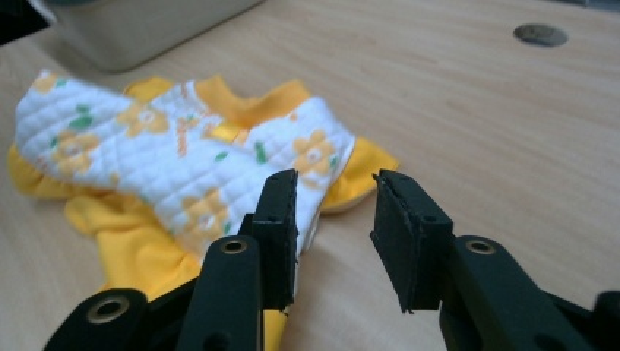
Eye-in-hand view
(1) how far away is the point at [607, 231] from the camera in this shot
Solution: approximately 18.5 centimeters
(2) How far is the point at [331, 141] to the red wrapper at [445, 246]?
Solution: I can't see the red wrapper here.
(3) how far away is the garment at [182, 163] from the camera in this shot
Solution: approximately 17.6 centimeters
